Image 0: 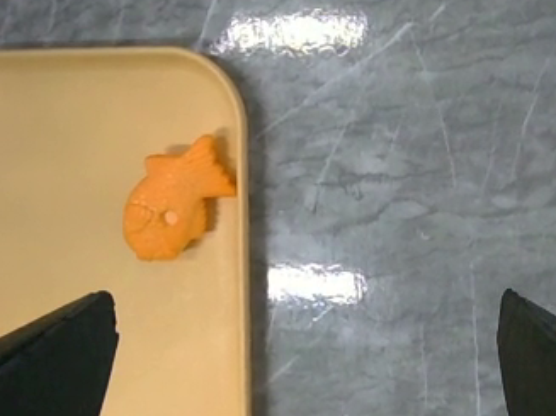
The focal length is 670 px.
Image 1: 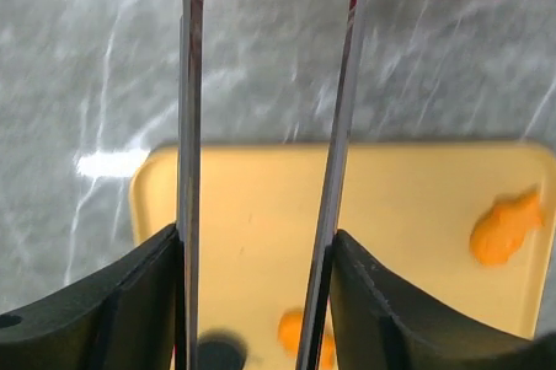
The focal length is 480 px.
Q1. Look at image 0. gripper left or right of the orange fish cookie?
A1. right

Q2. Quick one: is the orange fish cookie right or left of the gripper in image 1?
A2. right

